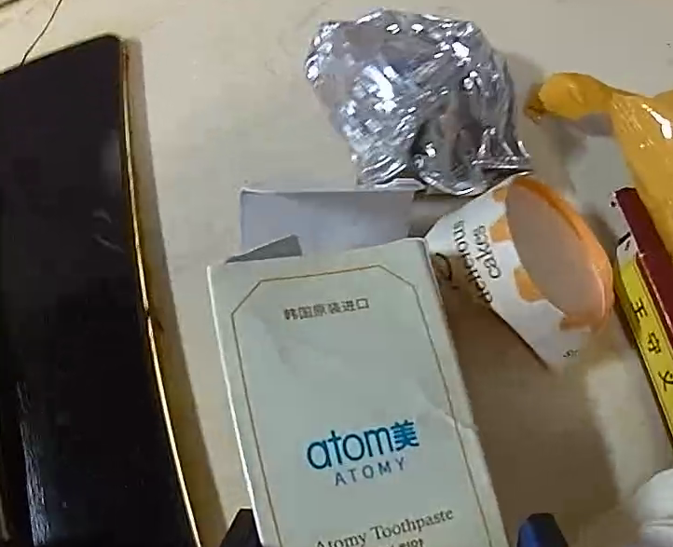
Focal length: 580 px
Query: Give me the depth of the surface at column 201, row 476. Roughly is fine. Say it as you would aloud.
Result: One hundred fifty millimetres.
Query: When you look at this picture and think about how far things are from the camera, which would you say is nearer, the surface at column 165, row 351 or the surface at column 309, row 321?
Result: The surface at column 309, row 321.
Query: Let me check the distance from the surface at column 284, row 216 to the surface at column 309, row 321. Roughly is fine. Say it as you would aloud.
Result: Thirty-two millimetres.
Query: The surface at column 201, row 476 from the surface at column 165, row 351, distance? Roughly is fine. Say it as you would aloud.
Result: Thirty-eight millimetres.
